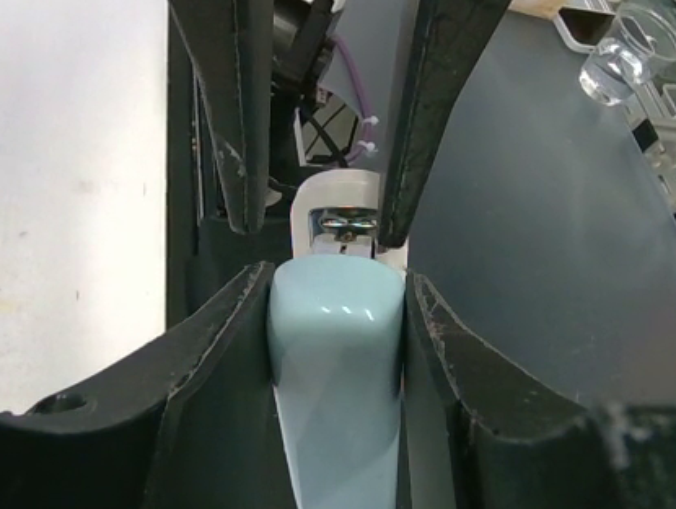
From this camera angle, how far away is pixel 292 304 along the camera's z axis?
126 mm

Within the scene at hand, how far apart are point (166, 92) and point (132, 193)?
0.11 m

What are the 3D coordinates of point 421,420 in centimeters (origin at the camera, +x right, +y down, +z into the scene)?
(1.2, 2.4, 9.6)

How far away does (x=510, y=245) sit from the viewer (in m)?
0.58

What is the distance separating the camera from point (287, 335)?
0.13 m

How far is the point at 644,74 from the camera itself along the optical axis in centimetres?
71.8

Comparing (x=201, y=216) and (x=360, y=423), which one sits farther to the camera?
(x=201, y=216)

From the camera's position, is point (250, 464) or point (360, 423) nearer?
point (250, 464)

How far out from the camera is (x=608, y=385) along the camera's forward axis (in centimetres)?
54.1

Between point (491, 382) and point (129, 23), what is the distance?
564 mm

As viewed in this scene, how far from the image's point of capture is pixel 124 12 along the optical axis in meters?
0.56

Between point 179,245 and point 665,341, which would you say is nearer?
point 179,245

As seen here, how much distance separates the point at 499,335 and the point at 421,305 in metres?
0.43

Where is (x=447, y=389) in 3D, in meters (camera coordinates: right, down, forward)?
(0.014, 0.017, 0.082)

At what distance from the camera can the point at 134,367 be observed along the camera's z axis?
0.09 meters

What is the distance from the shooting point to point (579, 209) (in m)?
0.64

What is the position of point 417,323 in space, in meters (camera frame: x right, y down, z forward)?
(0.014, 0.012, 0.110)

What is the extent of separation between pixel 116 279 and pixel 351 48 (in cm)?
34.8

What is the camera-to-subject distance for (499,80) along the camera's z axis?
0.70 m

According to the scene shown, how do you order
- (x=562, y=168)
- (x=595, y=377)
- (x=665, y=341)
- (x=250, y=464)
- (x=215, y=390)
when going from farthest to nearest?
1. (x=562, y=168)
2. (x=665, y=341)
3. (x=595, y=377)
4. (x=250, y=464)
5. (x=215, y=390)

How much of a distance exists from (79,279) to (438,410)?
1.318ft

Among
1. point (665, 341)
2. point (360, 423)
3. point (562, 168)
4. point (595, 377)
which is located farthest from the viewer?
point (562, 168)

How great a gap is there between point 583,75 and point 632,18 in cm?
8.4
